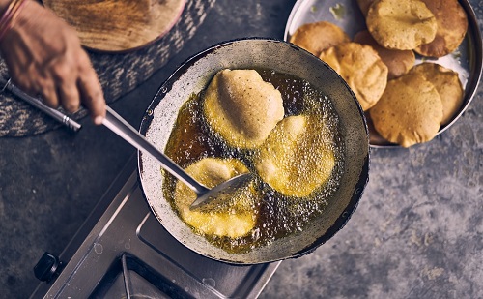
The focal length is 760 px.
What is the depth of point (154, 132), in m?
1.002
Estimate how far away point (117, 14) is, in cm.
113.0
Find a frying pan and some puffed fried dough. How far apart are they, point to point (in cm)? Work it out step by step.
Frying pan: at (277, 63), depth ~ 101.8 cm
Puffed fried dough: at (222, 213), depth ~ 100.8 cm
Gap in the image plane ~ 21.4 cm
Depth gap = 101.8 - 100.8 = 1.0 cm
Straight-line distance = sqrt(gap in the image plane**2 + depth gap**2) = sqrt(21.4**2 + 1.0**2) = 21.4 cm
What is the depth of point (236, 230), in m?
1.003
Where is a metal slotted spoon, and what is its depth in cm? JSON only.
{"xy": [174, 168], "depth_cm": 95.1}
